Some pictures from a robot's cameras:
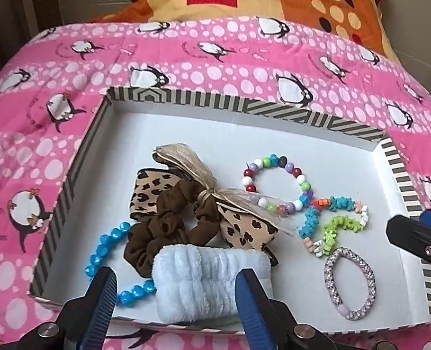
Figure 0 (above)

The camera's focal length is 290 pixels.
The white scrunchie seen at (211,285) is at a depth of 16.8 cm.
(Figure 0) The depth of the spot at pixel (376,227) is 26.2 cm.
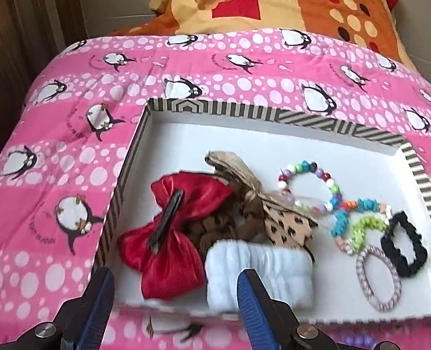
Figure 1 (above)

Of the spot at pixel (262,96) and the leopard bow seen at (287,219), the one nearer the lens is the leopard bow seen at (287,219).
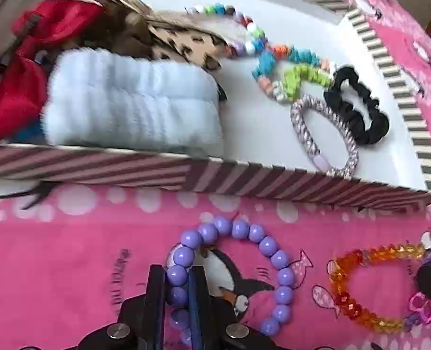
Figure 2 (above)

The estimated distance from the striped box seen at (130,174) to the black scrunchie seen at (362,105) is 20.0 cm.
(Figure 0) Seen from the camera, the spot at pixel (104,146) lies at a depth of 26.6 cm.
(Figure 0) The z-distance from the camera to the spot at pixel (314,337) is 7.2 cm.
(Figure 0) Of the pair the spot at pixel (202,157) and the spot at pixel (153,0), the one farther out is the spot at pixel (153,0).
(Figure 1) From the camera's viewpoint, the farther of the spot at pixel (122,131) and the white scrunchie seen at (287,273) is the spot at pixel (122,131).
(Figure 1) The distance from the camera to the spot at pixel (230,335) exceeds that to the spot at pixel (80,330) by 12.2 cm.
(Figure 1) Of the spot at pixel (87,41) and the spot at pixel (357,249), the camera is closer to the spot at pixel (357,249).
